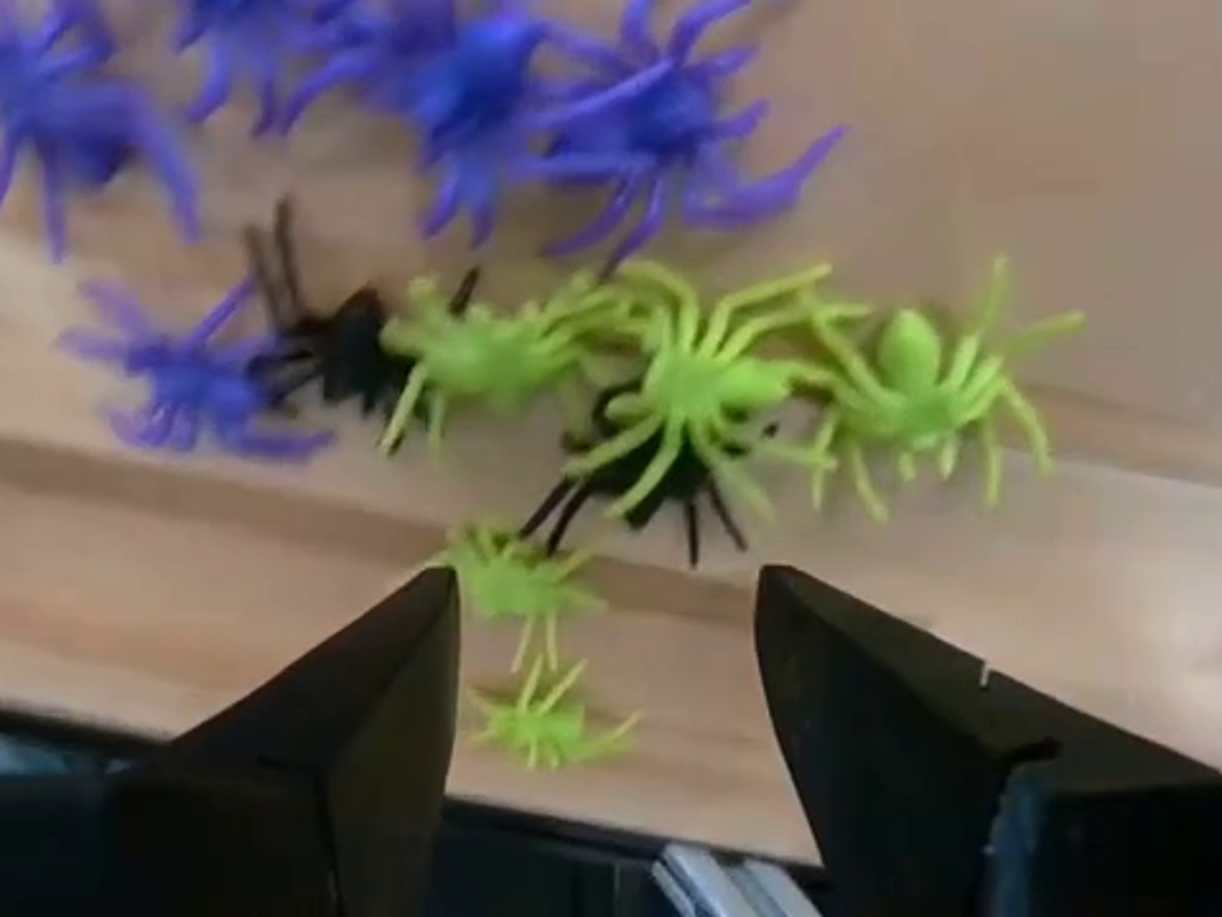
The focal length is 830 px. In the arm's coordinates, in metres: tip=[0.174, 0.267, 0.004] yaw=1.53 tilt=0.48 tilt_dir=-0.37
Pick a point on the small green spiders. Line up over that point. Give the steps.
Small green spiders: at (523, 584)
Spot straight below the gripper: (630, 542)
Gap right in the picture ~ -0.015 m
Gap up in the picture ~ -0.012 m
Picture right, in the arm's axes = (cos(yaw), sin(yaw)) = (cos(1.53), sin(1.53)) = (0.041, 0.999)
Picture up, in the arm's axes = (-sin(yaw), cos(yaw)) = (-0.999, 0.041)
Move = gap right * picture right + gap up * picture up = -0.015 * (0.041, 0.999) + (-0.012) * (-0.999, 0.041) = (0.011, -0.015) m
New position = tip + move = (0.174, 0.267) + (0.011, -0.015) = (0.185, 0.252) m
Length of the move = sqrt(0.011**2 + (-0.015)**2) = 0.019 m
Lined up before moving (within 0.02 m)? 0.019 < 0.02, so yes
